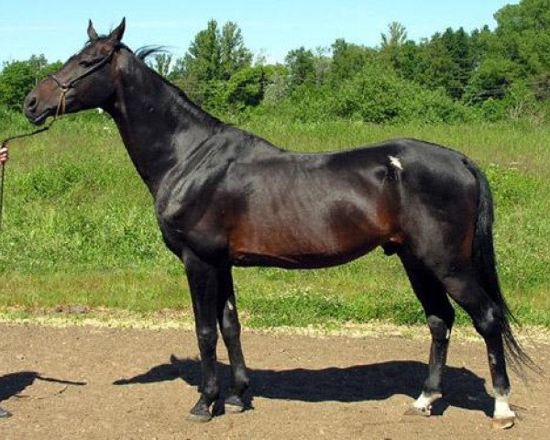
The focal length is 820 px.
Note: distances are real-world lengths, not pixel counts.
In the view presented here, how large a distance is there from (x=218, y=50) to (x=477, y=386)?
154ft

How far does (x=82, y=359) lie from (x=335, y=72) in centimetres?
4966

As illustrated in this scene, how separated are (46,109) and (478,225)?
3.02 m

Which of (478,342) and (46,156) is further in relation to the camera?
(46,156)

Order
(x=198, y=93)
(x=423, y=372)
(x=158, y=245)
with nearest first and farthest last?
(x=423, y=372)
(x=158, y=245)
(x=198, y=93)

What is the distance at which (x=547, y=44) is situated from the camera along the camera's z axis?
56.2 m

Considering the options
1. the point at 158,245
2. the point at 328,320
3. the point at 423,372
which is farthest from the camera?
the point at 158,245

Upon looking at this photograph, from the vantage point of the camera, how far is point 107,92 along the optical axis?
557cm

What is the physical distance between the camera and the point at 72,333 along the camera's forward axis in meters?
7.89

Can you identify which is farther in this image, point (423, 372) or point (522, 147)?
point (522, 147)

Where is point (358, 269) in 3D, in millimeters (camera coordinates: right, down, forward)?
(1082, 645, 10531)

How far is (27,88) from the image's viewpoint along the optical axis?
3559 centimetres

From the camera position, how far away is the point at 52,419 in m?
5.58

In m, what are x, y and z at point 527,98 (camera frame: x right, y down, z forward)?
(12.60, -6.06, 40.72)

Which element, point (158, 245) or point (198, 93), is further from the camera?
point (198, 93)

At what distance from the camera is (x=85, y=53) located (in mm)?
5531

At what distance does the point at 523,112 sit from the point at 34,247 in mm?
24476

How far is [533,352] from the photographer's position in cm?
747

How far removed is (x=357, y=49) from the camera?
6225 centimetres

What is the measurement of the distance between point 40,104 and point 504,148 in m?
14.4

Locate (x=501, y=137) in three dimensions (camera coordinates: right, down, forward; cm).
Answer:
(533, -193, 1919)

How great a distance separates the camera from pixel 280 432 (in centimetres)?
536

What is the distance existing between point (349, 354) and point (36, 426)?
295 cm
